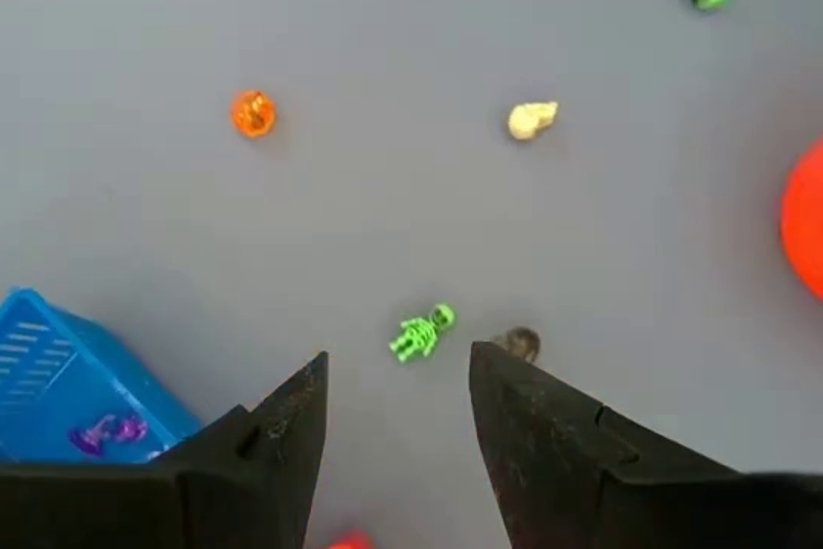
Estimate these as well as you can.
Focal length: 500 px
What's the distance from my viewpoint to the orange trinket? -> 26.3 cm
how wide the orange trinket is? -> 2.4 cm
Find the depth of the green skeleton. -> 24.0 cm
